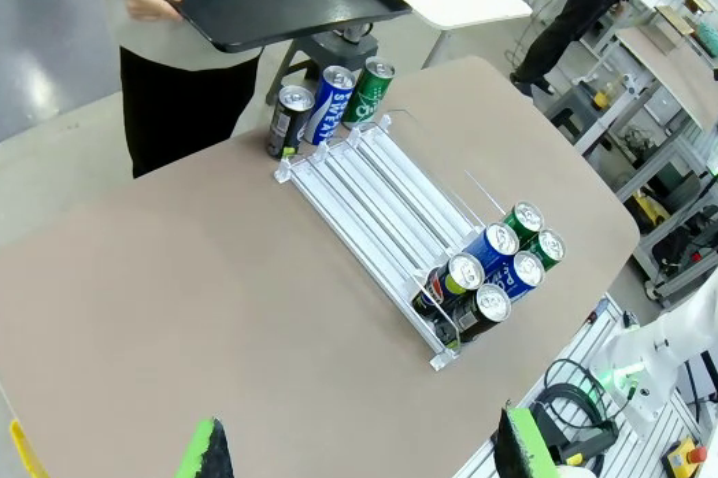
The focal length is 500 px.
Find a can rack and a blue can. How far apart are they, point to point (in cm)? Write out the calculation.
Can rack: pixel (395, 217), depth ≈ 76.9 cm
Blue can: pixel (520, 273), depth ≈ 61.4 cm
Difference across the image ≈ 17.1 cm
Depth difference = 76.9 − 61.4 = 15.5 cm
Distance = √(difference across the image² + depth difference²) = √(17.1² + 15.5²) = 23.1 cm
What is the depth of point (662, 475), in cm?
89.5
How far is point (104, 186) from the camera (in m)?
1.630
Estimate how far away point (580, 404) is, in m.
0.912
